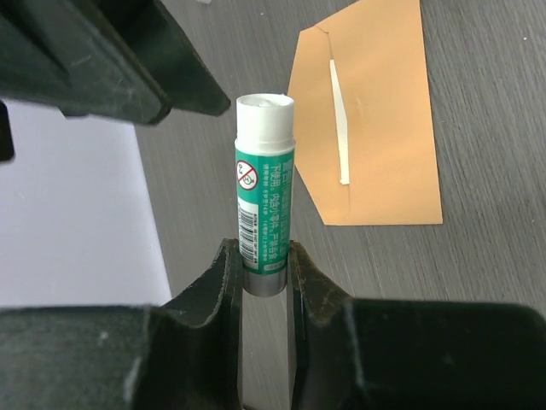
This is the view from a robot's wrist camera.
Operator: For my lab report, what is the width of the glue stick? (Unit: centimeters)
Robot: 1.8
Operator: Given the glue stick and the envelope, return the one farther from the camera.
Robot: envelope
